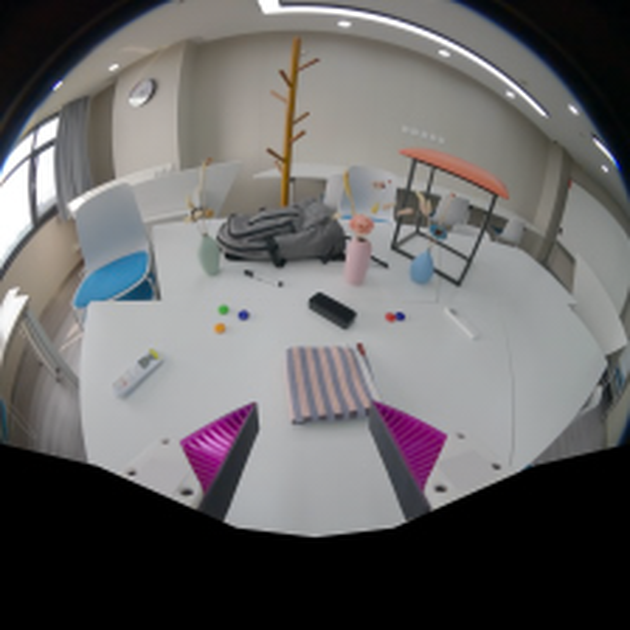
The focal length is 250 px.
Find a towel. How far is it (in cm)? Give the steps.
Location: (330, 381)
Opposite edges: (288, 385), (372, 385)
Size in pixels = 372 - 288 = 84 px
True size: about 17.8 cm
Distance = focal length * true size / size in pixels = 250 * 17.8 / 84 = 53.0 cm
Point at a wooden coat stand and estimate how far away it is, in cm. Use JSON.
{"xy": [291, 116], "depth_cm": 93.3}
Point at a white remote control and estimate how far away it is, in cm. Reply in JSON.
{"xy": [147, 364], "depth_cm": 47.7}
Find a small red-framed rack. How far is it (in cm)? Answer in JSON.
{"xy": [437, 161], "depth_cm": 62.8}
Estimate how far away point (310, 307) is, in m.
0.679
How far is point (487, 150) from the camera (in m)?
2.008
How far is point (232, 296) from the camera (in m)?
0.707
